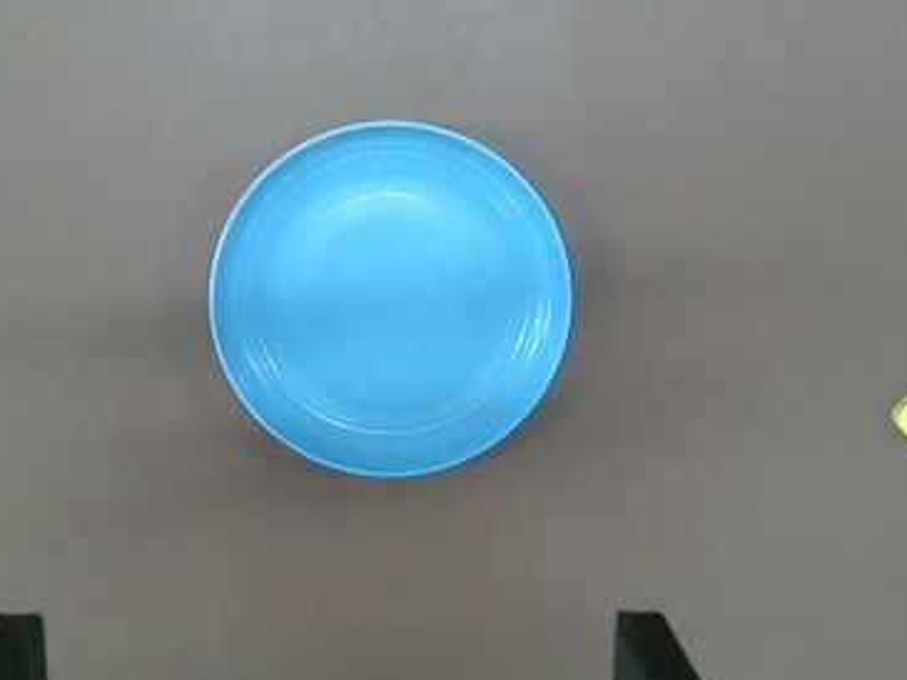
**Question:** distance left right from fingers to the blue plate at x=389, y=277?
**Answer:** Something like 7 millimeters right.

**Question:** What up/down adjustment of the end effector, in its own frame, centers it on the blue plate at x=389, y=277?
**Answer:** 25 millimeters up in the tool frame.

**Question:** How far in the gripper's pointing direction does the blue plate at x=389, y=277 lie beyond the fingertips?
**Answer:** 382 millimeters in the pointing direction.

